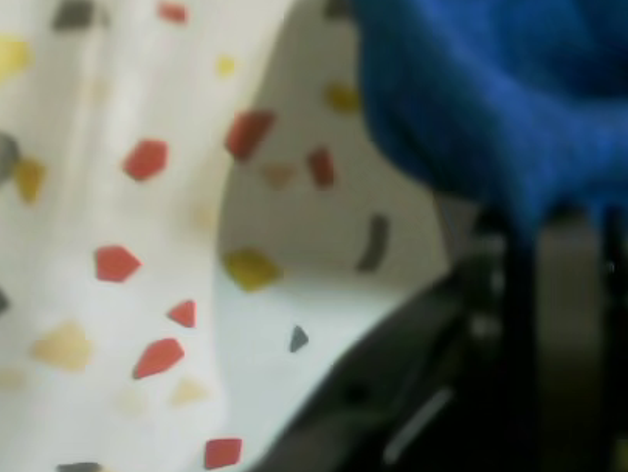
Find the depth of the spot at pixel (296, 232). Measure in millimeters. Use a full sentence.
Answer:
The camera sees the spot at pixel (296, 232) at a depth of 213 mm.
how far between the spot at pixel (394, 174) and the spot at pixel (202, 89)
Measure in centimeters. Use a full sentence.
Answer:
The real-world distance between the spot at pixel (394, 174) and the spot at pixel (202, 89) is approximately 4.9 cm.
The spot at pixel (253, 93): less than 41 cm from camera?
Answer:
Yes.
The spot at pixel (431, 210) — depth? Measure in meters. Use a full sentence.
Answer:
The distance from the camera to the spot at pixel (431, 210) is 0.214 m.
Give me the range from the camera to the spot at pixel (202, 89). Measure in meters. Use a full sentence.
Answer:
The range from the camera to the spot at pixel (202, 89) is 0.218 m.
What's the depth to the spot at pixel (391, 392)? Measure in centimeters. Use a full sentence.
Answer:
From the lens, the spot at pixel (391, 392) is about 8.6 cm away.
